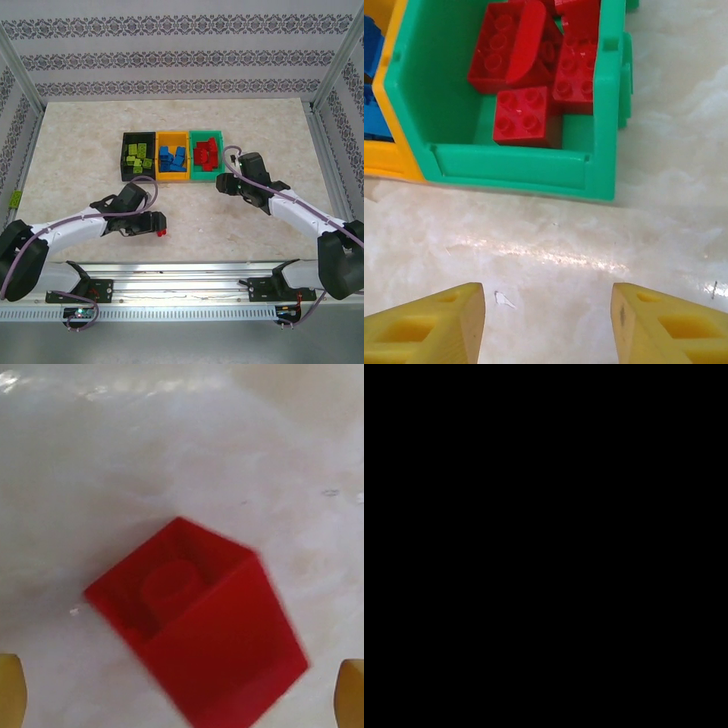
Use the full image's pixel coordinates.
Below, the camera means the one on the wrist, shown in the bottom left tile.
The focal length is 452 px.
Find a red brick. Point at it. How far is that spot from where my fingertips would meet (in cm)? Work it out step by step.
Where the fingertips would meet: pixel (180, 679), depth ≈ 9.4 cm
Red brick: pixel (202, 632), depth ≈ 8.9 cm
Ahead = object depth - fingertip depth = 8.9 - 9.4 = -0.5 cm
Right of the fingertips ≈ 0.4 cm
Down from the fingertips ≈ -1.1 cm
Distance = √(ahead² + right² + down²) = √((-0.5)² + 0.4² + (-1.1)²) = 1.3 cm
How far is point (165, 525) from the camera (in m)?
0.116
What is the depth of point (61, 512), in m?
0.101
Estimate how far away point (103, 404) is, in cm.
10.0
